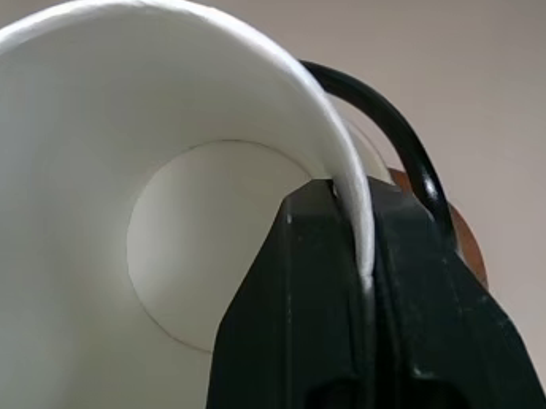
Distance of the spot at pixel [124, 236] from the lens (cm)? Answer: The camera is 14.4 cm from the spot at pixel [124, 236].
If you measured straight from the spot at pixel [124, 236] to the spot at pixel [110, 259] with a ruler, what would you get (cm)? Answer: It's about 0.7 cm.
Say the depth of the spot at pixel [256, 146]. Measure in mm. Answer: Maybe 138 mm.
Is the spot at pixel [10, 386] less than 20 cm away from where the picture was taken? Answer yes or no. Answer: Yes.
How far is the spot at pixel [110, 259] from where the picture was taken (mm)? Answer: Estimated at 138 mm.
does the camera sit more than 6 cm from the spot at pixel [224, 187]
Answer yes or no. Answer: Yes.
